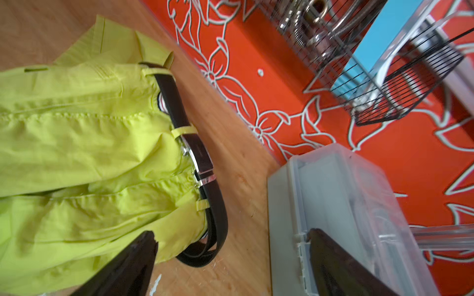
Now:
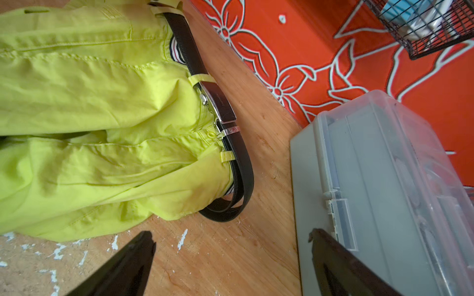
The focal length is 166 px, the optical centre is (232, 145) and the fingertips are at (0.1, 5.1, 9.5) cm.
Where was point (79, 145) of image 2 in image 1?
[60, 199]
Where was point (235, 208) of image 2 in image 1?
[210, 252]
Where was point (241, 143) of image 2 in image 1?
[216, 190]
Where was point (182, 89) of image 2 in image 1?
[165, 139]
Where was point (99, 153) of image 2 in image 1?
[79, 206]
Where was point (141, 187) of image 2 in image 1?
[116, 242]
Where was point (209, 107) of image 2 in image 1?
[188, 157]
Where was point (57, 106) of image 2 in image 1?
[44, 165]
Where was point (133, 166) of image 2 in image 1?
[111, 218]
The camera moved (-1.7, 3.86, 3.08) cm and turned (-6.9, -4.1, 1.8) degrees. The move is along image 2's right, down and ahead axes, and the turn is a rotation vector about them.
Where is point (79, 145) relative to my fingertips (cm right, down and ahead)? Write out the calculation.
Match in image 1: (60, 199)
Lens distortion: small, but non-square pixels can throw off triangulation
Depth ≈ 16.8 cm
Right of the camera = (x - centre x) · depth / focal length = (79 - 232) · 16.8 / 166 = -15.5 cm
Down from the camera = (y - centre y) · depth / focal length = (145 - 145) · 16.8 / 166 = 0.0 cm
Offset = (right, down, depth) - fingertips = (-15.5, 0.0, 16.8) - (0.1, 5.1, 9.5) = (-15.6, -5.1, 7.3) cm
Between the fingers? no
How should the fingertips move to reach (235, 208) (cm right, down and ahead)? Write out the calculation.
Match in image 1: (210, 252)
Lens distortion: small, but non-square pixels can throw off triangulation
Depth ≈ 25.1 cm
Right of the camera ≈ 0.5 cm
Down from the camera ≈ 8.9 cm
Offset = (right, down, depth) - fingertips = (0.5, 8.9, 25.1) - (0.1, 5.1, 9.5) = (0.4, 3.8, 15.6) cm
Between the fingers? no
